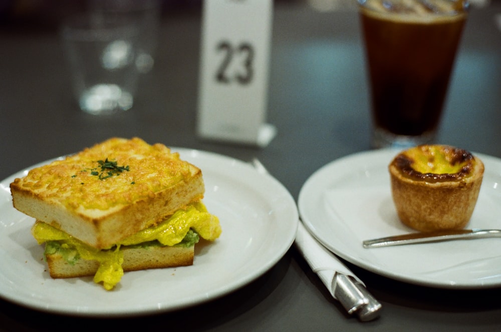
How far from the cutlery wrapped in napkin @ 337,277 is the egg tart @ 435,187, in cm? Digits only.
10.5
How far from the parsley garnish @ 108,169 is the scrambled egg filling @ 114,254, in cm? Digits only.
6.6
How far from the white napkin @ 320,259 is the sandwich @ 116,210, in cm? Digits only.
13.8
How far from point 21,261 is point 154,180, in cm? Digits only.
10.5
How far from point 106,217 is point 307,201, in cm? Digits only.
16.7
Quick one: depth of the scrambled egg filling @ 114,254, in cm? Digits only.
51.7
